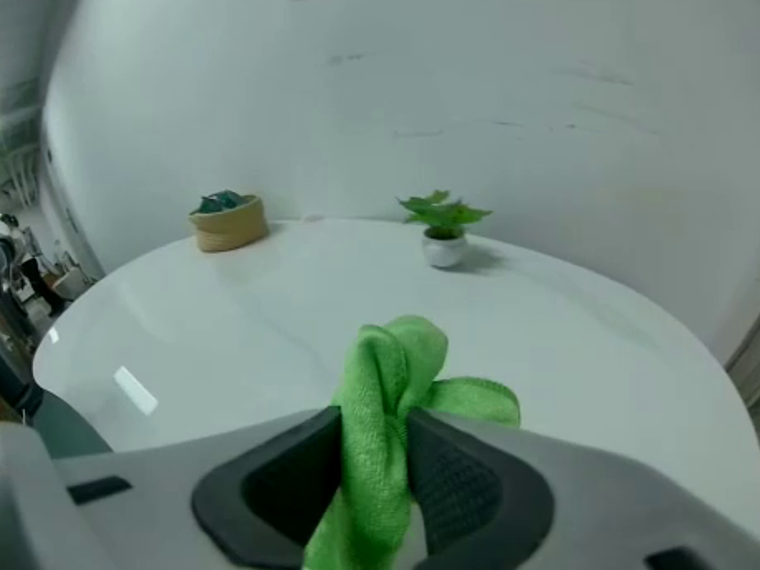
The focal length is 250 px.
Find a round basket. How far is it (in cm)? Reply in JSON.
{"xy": [226, 229], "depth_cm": 47.3}
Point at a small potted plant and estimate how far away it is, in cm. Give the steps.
Position in the image: (442, 217)
Endpoints: (401, 201), (466, 241)
Span in the image = √((466 - 401)² + (241 - 201)²) = 76 px
Physical span ≈ 9.7 cm
Distance from the camera = focal length · physical span / span in the image = 250 · 9.7 / 76 = 31.9 cm
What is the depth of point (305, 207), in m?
0.57
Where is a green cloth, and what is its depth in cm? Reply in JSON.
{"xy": [394, 362], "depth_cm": 11.6}
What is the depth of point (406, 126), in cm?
39.7
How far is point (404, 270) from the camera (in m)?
0.34
